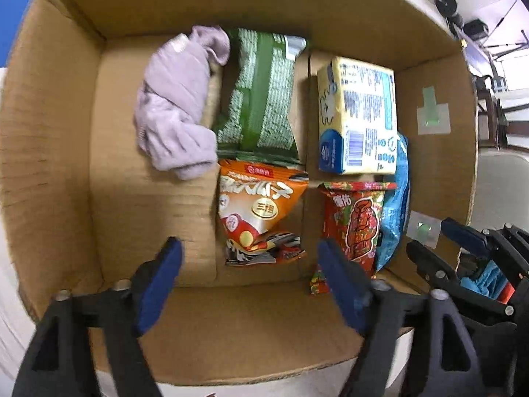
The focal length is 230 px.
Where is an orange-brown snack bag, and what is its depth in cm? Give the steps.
Location: (257, 193)
Opposite edges: (253, 254), (264, 164)
Size in pixels = √((264 − 253)² + (254 − 164)²) = 91 px
Real size ≈ 5.7 cm
Depth = focal length × real size / size in pixels = 230 × 5.7 / 91 = 14.4 cm
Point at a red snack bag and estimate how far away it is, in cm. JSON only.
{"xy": [352, 203], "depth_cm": 15.6}
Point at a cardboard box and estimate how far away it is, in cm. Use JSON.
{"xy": [88, 210], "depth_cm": 14.1}
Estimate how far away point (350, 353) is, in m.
0.098
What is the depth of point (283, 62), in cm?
12.6
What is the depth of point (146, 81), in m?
0.115
